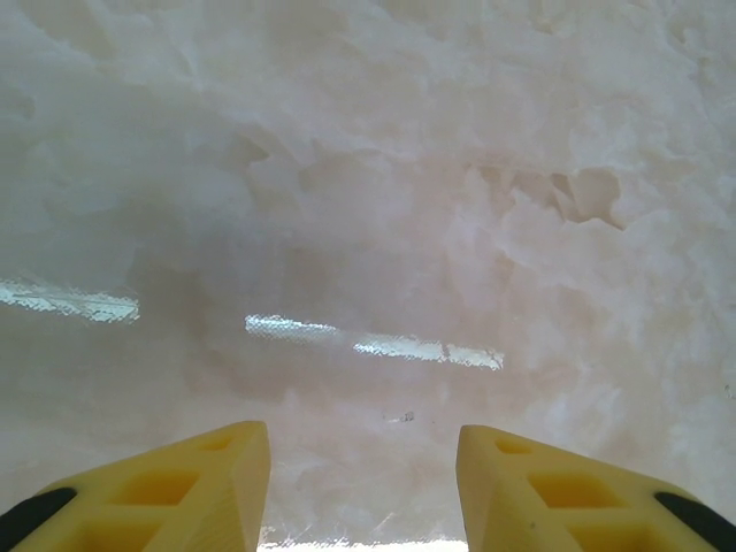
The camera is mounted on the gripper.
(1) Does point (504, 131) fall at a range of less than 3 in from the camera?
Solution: no
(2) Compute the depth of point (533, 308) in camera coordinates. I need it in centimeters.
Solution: approximately 19.3 cm
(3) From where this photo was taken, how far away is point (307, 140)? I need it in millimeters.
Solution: approximately 164 mm
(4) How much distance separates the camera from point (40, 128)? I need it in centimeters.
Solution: approximately 13.6 cm
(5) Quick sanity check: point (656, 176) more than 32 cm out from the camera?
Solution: no
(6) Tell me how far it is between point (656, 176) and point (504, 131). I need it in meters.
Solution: approximately 0.092 m
